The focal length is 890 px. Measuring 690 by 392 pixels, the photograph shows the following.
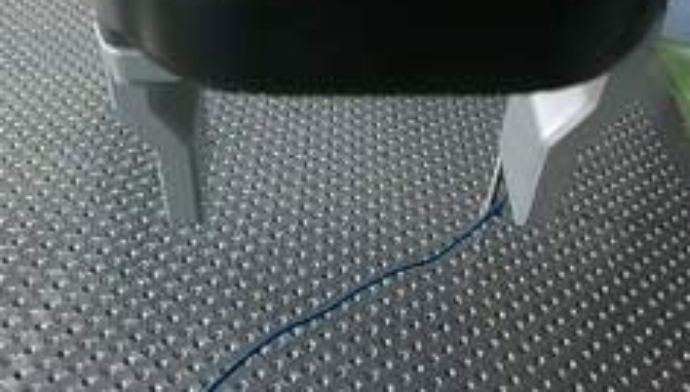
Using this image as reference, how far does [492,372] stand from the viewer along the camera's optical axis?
1.879ft

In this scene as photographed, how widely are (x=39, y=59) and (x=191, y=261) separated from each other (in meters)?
0.33

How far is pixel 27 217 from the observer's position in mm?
637

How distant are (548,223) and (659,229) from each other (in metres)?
0.09

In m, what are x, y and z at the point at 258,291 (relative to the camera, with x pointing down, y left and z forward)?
(0.065, 0.059, 0.605)

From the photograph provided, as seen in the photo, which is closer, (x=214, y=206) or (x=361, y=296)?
(x=361, y=296)

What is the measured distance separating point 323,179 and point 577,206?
0.21m

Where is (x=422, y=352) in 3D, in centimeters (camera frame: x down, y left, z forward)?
(10.1, -5.0, 57.9)

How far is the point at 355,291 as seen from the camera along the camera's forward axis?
0.61 metres

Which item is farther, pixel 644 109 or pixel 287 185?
pixel 644 109

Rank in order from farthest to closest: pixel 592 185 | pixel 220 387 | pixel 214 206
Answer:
1. pixel 592 185
2. pixel 214 206
3. pixel 220 387

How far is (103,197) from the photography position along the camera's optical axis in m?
0.67

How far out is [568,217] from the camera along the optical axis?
2.384 feet

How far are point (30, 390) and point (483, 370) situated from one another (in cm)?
27.7

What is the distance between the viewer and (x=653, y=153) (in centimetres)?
83.1

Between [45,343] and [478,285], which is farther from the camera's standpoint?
[478,285]

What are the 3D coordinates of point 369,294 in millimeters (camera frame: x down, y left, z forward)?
(68, -17, 620)

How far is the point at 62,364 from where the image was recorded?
1.736ft

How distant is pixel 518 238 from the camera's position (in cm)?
69.6

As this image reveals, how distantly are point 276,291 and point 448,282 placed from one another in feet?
0.41

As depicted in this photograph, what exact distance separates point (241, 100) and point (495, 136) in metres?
0.23

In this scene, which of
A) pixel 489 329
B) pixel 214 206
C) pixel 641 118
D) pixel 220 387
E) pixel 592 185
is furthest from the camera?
pixel 641 118

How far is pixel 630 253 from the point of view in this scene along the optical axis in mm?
697
